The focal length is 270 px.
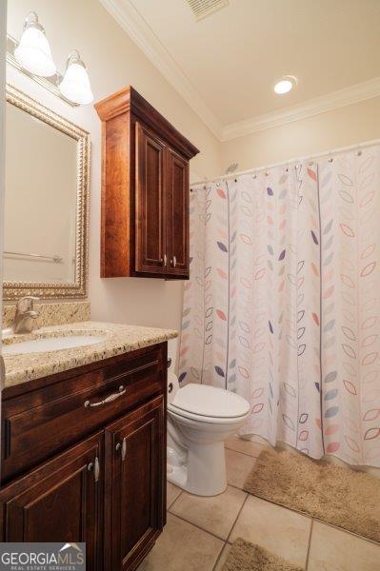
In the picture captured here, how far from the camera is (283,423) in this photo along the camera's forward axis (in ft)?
5.93

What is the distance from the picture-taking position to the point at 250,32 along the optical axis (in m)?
1.71

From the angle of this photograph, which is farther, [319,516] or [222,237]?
[222,237]

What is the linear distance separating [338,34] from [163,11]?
110 centimetres

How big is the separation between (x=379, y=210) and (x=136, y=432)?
168 centimetres

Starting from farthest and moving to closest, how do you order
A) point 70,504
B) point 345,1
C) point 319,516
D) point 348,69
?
point 348,69 > point 345,1 > point 319,516 > point 70,504

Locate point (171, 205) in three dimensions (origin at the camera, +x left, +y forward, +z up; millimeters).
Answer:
(109, 1650, 486)

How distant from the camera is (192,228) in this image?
2119mm

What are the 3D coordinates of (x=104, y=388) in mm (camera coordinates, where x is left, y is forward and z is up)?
(251, 801, -303)

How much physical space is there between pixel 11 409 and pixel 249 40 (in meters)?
2.32

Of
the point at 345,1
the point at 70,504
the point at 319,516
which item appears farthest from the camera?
the point at 345,1

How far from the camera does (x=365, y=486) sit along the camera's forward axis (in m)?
1.47

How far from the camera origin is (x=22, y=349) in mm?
958

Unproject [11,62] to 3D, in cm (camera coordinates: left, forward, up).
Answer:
(70, 107, 87)

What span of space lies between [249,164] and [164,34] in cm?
121

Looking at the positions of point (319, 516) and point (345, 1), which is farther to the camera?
point (345, 1)

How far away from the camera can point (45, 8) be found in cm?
120

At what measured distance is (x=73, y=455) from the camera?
0.72m

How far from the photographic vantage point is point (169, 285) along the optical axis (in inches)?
79.0

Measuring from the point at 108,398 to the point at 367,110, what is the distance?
2718 millimetres

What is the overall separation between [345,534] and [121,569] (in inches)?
38.3

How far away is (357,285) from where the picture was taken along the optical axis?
160 centimetres

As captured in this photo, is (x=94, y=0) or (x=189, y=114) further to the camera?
(x=189, y=114)
